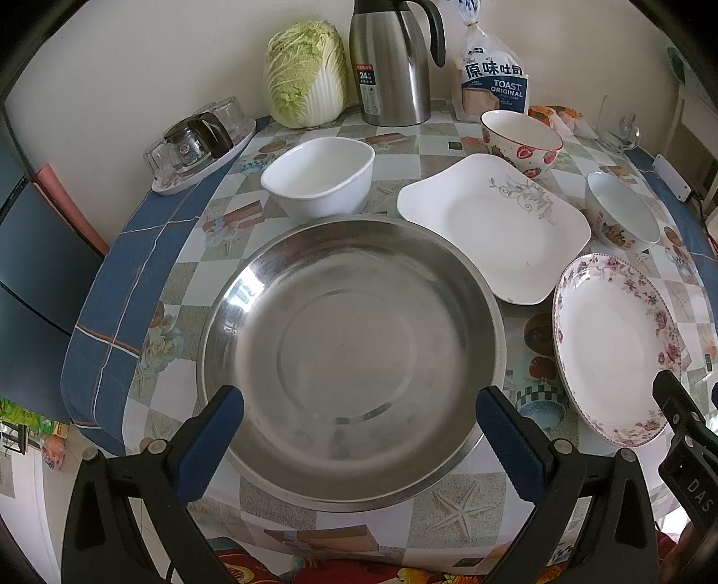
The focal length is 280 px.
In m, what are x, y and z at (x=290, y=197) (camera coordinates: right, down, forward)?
(-0.061, -0.100, 0.228)

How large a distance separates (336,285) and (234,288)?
3.70 inches

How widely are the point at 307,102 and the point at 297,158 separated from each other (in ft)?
0.599

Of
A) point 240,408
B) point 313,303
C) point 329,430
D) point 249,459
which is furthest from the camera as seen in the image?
point 313,303

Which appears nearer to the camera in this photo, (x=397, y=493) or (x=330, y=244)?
(x=397, y=493)

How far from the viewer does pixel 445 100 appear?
43.2 cm

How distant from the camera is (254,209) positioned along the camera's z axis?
1.085 ft

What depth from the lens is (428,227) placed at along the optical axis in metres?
0.244

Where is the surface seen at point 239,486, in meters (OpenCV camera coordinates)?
(-0.096, 0.144, 0.174)

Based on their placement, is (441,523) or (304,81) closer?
(441,523)

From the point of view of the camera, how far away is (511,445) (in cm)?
7.2

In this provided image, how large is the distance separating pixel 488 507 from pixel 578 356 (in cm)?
14.0

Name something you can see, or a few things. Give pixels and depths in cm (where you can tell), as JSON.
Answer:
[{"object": "strawberry bowl", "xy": [520, 142]}, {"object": "steel basin", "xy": [350, 355], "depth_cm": 21.6}, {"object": "square plate", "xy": [493, 225], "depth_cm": 24.9}, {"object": "white bowl", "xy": [321, 180], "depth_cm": 31.8}]

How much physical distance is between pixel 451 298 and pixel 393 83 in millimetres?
363

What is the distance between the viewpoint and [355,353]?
0.709 feet

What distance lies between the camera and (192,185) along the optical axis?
41.6cm

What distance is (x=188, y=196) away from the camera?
0.399 metres

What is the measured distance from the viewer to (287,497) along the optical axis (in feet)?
0.465
